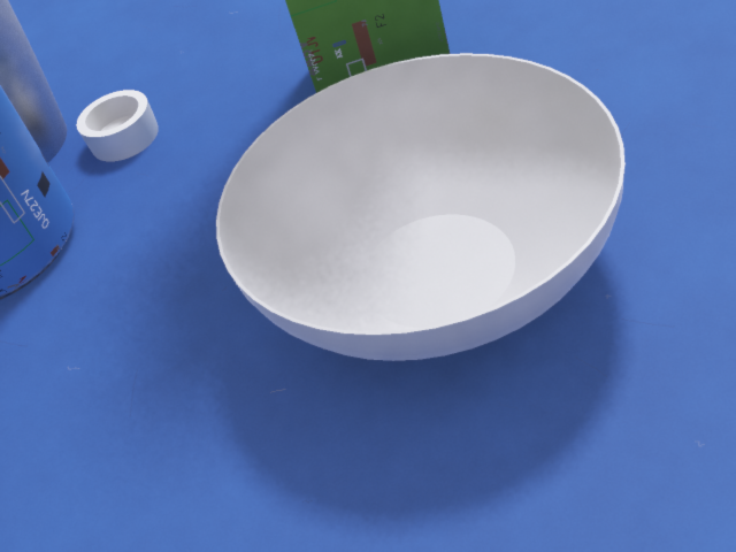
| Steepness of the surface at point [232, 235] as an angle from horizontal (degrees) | 75 |
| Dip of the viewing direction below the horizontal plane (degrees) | 44 |
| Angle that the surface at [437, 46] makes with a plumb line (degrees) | 0 |
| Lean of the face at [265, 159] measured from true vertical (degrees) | 13 |
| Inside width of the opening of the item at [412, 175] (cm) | 12.8 |
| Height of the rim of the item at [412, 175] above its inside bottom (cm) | 4.3 |
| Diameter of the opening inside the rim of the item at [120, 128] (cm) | 2.5 |
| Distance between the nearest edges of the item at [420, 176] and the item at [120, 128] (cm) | 10.5 |
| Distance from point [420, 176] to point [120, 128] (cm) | 14.6 |
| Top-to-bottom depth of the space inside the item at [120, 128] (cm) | 1.1 |
